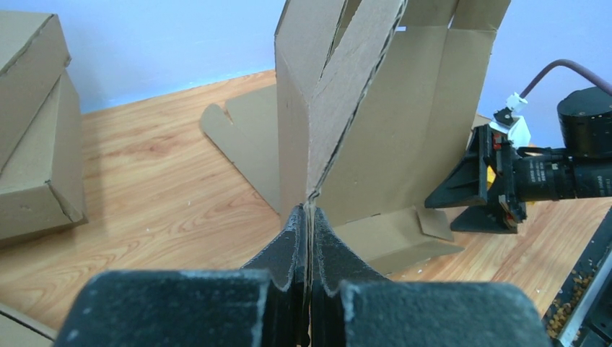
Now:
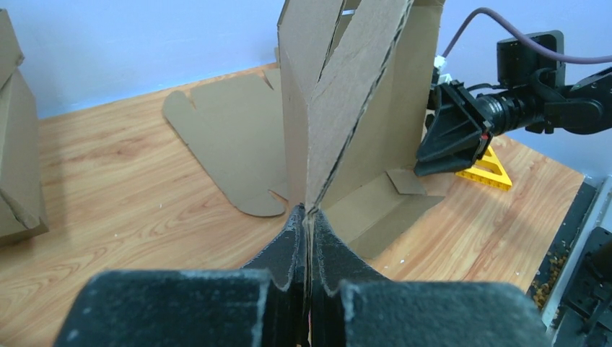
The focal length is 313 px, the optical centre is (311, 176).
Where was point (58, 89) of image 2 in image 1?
[98, 86]
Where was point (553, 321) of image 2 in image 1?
[573, 342]
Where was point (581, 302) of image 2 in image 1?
[604, 326]
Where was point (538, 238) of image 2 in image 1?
[562, 256]
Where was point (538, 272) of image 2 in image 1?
[560, 290]
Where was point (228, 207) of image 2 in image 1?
[252, 207]
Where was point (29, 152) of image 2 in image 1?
[74, 150]
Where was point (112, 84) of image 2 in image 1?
[147, 81]
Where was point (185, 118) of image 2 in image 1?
[214, 117]
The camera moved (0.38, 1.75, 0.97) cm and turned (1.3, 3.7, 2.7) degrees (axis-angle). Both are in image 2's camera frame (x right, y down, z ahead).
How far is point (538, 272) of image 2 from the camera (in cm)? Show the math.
Match in image 1: (560, 290)
Lens distortion: small
With the camera's turn undone = (560, 290) rotated by (-1.3, -3.7, -2.7) degrees = (535, 281)
Shift in y = 281 - 272 = 9 px, too small to triangulate
Estimated depth ≈ 43.7 cm
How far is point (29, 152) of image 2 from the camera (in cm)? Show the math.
Match in image 1: (74, 150)
Lens distortion: small
With the camera's turn undone = (74, 150) rotated by (-1.3, -3.7, -2.7) degrees = (40, 168)
Shift in y = 168 - 152 = 16 px
Pixels from centre = 168 - 176 = -8 px
Depth = (focal length × move down - pixels from centre × move ahead) / shift = (313 × 1.75 - (-8) × 0.97) / 16 = (547.75 - (-7.76)) / 16 = 555.51 / 16 = 34.7 cm
